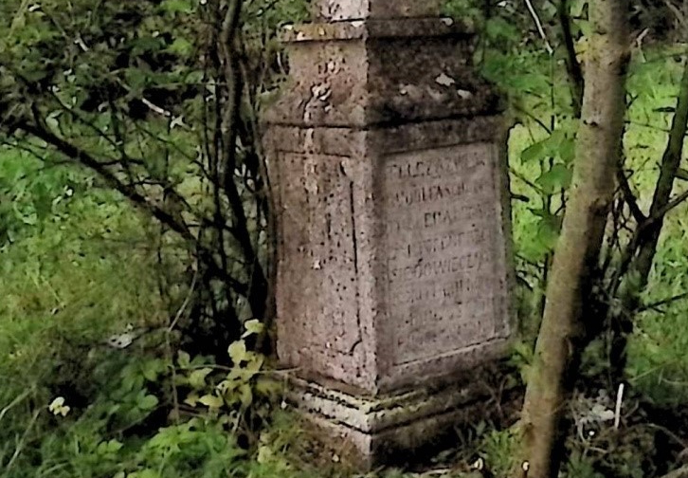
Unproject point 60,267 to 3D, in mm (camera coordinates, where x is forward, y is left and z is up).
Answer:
(4336, 1093, -111)

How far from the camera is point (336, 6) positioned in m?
3.17

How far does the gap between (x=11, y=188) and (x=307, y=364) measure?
1285mm

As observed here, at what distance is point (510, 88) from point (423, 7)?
38cm

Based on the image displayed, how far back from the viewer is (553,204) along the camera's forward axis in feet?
14.6

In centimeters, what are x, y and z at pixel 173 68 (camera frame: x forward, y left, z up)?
(374, 56, 56)

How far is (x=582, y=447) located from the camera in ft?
10.0

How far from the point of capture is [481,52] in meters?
3.58

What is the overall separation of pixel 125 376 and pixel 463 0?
1.61m

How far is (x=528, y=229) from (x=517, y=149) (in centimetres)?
186

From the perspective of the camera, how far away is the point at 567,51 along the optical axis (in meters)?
3.34

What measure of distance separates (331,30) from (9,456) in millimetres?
1550

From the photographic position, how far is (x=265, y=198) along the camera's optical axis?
11.5 ft

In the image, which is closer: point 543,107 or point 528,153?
point 528,153

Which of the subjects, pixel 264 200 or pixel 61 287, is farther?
pixel 61 287

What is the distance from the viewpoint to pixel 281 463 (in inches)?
125

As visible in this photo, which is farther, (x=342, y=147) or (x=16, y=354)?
(x=16, y=354)

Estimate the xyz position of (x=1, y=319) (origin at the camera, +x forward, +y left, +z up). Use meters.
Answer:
(4.08, 1.24, -0.29)

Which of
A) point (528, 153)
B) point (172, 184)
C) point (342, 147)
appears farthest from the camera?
point (172, 184)

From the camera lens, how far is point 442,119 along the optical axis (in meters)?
3.16

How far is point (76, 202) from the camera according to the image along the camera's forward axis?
421cm

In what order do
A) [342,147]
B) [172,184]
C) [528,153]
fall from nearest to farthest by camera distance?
[528,153], [342,147], [172,184]

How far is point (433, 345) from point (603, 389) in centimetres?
62
